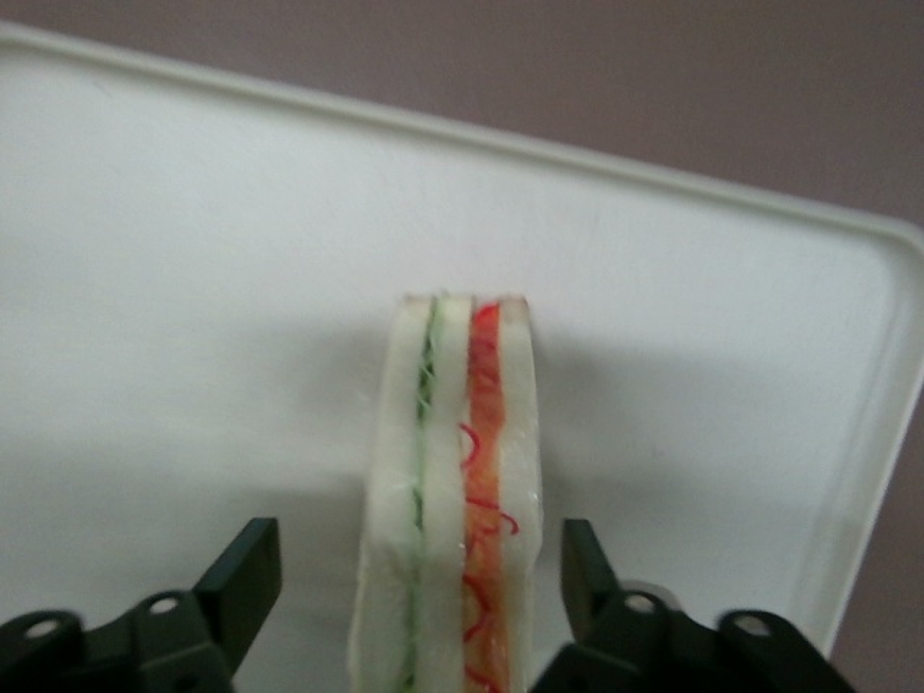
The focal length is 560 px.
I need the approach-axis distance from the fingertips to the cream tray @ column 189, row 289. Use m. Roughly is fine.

0.05 metres.

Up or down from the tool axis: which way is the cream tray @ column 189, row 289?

Up.

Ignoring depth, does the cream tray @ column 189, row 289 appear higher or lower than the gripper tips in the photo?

Higher.

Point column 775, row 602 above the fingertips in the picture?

No.

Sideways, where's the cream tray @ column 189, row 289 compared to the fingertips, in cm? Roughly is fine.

Left by 9 centimetres.

